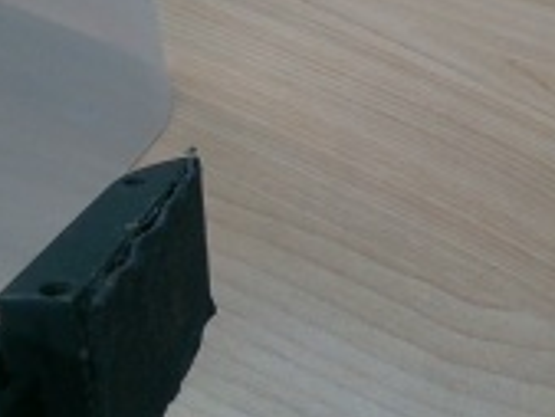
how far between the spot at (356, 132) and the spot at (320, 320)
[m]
0.068 meters
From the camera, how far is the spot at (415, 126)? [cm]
23.7 centimeters
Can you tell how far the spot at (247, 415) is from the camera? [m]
0.186 meters
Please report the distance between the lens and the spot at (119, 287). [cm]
7.5 centimeters
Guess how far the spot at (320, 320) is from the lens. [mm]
199 millimeters
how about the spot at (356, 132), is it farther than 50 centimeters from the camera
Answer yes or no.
no
